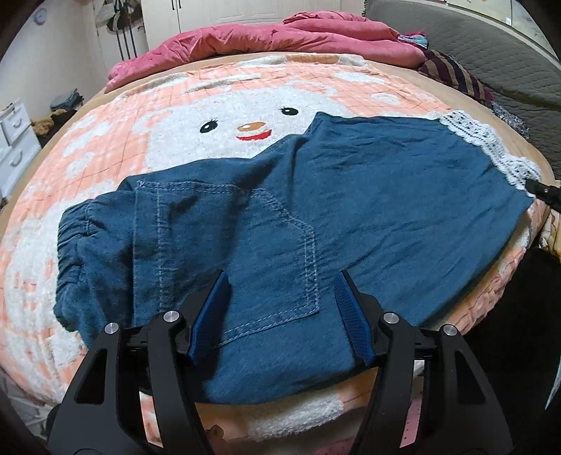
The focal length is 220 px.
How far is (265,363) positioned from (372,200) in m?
0.131

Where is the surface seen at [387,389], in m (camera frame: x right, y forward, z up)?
(0.030, 0.041, -0.047)

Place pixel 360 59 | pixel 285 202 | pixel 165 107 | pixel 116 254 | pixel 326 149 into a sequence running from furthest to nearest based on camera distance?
pixel 360 59 > pixel 165 107 > pixel 326 149 > pixel 285 202 > pixel 116 254

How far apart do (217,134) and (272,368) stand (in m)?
0.248

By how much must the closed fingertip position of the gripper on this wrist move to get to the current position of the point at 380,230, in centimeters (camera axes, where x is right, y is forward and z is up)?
(6.9, 0.7, 3.0)

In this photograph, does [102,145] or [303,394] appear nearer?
[303,394]

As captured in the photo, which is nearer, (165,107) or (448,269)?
(448,269)

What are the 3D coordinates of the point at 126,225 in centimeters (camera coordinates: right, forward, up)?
(-8.7, 10.0, -0.1)

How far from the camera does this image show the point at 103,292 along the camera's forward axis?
0.256ft

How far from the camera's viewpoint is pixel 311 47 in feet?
2.320

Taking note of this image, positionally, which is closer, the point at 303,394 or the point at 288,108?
the point at 303,394

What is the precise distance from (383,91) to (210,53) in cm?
82.3

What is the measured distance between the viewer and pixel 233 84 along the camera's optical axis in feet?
1.235

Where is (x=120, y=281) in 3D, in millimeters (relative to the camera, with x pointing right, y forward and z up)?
(-85, 88, -31)

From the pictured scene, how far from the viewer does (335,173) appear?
0.528ft

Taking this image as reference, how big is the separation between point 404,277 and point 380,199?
2.50 inches

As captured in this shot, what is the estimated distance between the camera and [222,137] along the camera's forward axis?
237 mm

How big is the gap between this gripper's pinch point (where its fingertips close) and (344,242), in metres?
0.047

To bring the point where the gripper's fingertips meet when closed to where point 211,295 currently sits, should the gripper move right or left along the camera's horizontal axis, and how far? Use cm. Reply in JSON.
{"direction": "left", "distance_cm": 3.1}

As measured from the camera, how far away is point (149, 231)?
10.4 centimetres

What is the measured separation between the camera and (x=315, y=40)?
694 mm

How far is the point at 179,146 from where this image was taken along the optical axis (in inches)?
9.08

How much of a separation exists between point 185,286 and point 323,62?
68.2 cm

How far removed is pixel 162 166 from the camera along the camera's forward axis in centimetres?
20.6

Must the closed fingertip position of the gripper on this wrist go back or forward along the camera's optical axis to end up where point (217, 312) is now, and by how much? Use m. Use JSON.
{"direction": "back", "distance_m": 0.036}

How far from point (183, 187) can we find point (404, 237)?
152 mm

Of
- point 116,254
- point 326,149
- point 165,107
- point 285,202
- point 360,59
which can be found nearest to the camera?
point 116,254
